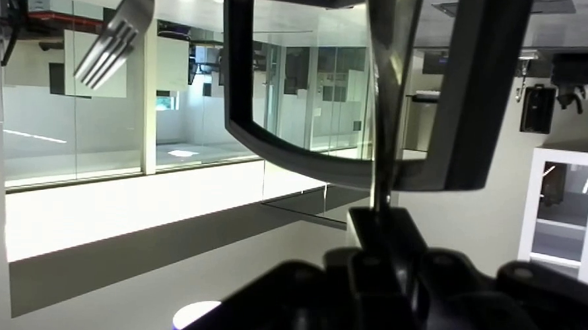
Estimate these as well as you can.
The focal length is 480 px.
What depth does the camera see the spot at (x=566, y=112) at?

288.4 centimeters

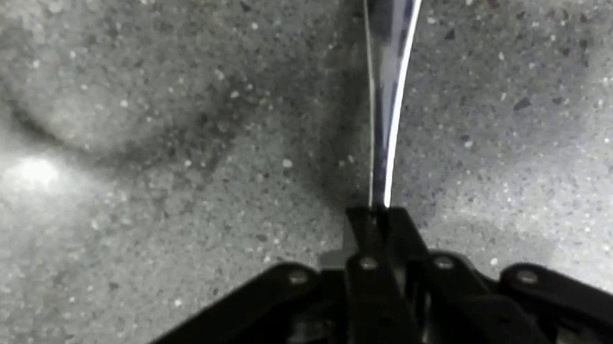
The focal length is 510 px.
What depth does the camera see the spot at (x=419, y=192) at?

17.3 centimeters

